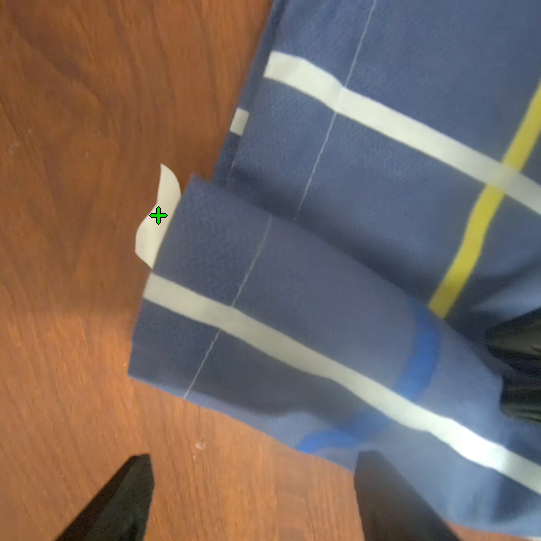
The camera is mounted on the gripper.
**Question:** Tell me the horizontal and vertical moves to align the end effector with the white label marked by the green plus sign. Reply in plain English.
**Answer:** 44 mm left and 50 mm up in the gripper's own frame.

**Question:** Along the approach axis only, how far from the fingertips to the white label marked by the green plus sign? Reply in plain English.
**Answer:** 69 mm from the fingertips.

